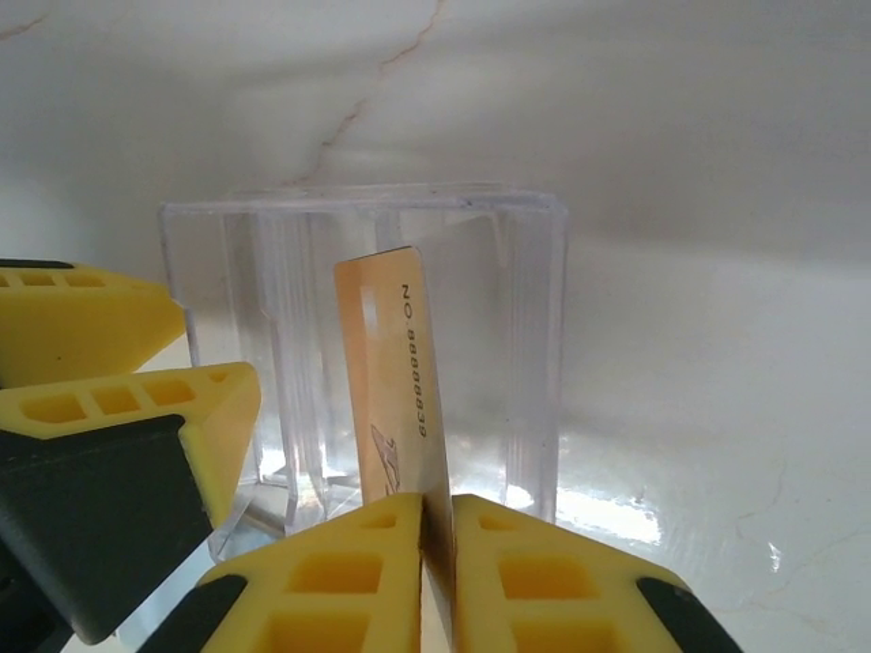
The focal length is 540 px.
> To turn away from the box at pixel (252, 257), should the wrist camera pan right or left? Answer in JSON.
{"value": "right"}
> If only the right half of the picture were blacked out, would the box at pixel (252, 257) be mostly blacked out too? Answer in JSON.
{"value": "no"}
